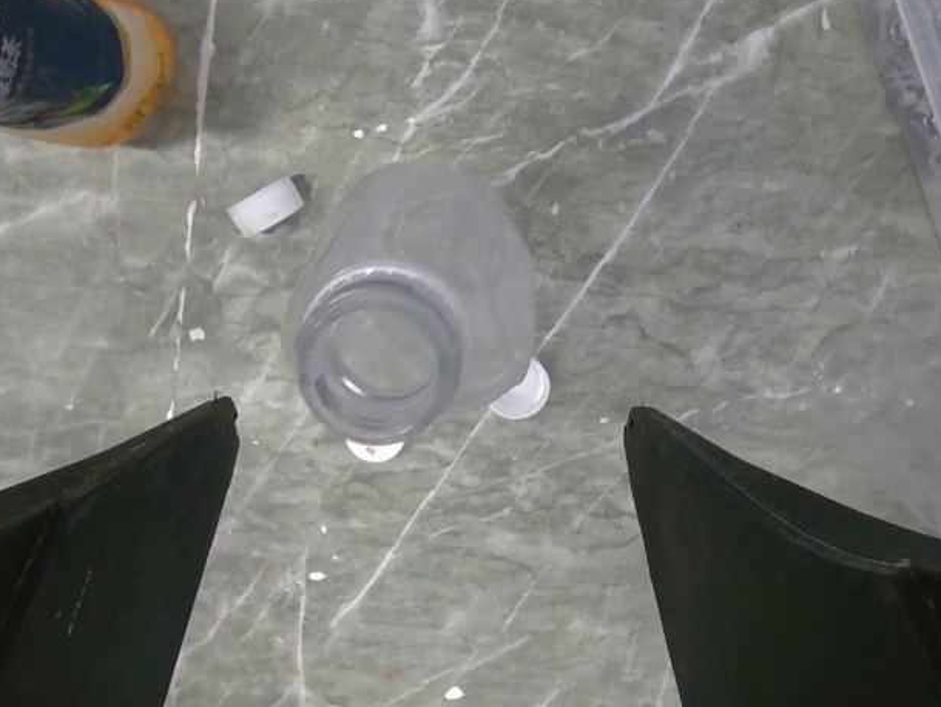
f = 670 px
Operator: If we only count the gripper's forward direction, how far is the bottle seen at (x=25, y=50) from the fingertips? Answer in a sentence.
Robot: In the pointing direction, the distance still to close between the jaws and the bottle seen at (x=25, y=50) is 0.095 meters.
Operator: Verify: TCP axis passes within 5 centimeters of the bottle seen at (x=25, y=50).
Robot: no
